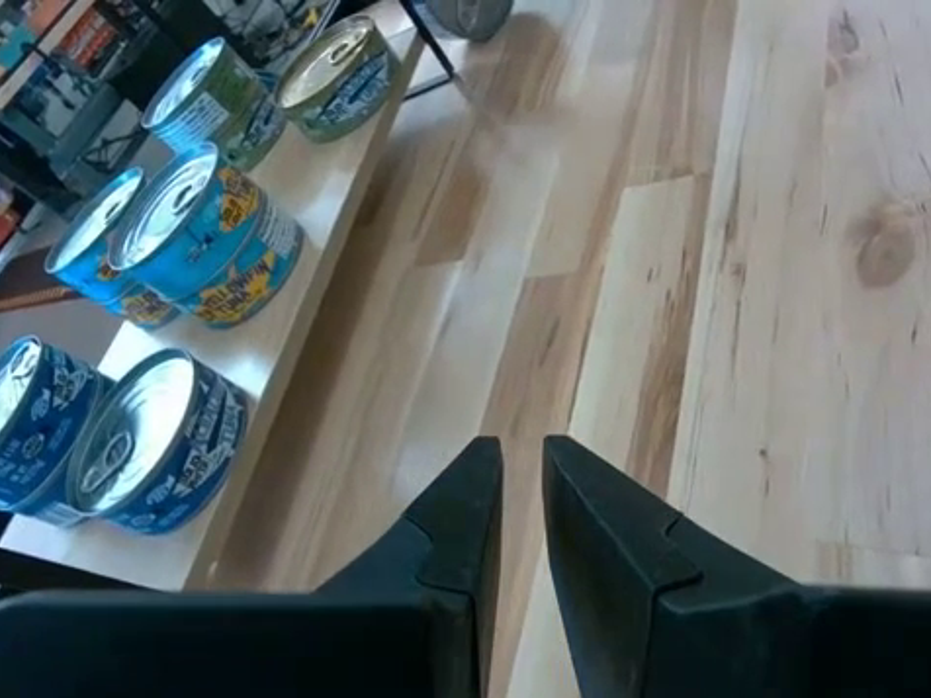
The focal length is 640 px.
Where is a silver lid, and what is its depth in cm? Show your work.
Pixel: (180, 184)
Edge pixels: (117, 266), (212, 144)
Size in pixels = sqrt((212 - 117)^2 + (266 - 144)^2) = 155 px
True size: about 8.3 cm
Distance from the camera = focal length * true size / size in pixels = 640 * 8.3 / 155 = 34.3 cm
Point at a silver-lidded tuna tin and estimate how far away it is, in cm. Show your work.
Pixel: (149, 462)
Edge pixels: (111, 521), (209, 369)
Size in pixels = sqrt((209 - 111)^2 + (521 - 369)^2) = 181 px
True size: about 7.7 cm
Distance from the camera = focal length * true size / size in pixels = 640 * 7.7 / 181 = 27.2 cm
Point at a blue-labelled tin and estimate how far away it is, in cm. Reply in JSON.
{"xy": [20, 419], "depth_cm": 30.4}
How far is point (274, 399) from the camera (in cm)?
31.6
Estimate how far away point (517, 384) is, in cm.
28.7
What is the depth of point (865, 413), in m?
0.202
